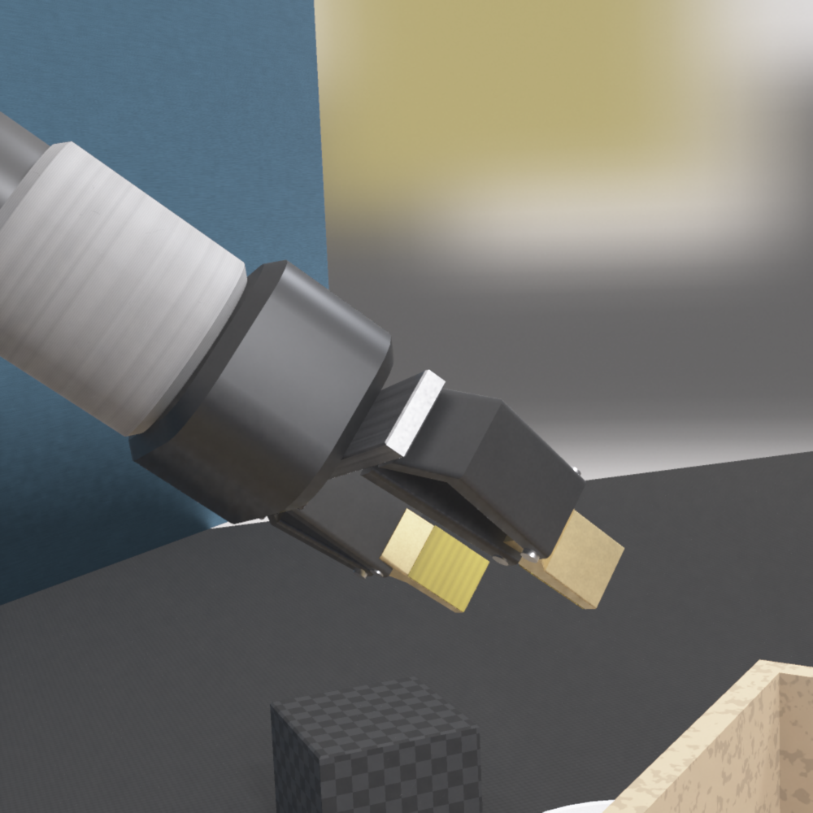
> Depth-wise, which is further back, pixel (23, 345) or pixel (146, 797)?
pixel (146, 797)
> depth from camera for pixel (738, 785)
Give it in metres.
0.34 m
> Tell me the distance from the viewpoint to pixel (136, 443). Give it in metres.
0.35 m
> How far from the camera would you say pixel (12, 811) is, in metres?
2.48 m
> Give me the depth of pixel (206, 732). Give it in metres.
2.83 m
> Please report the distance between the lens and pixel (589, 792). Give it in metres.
2.45 m
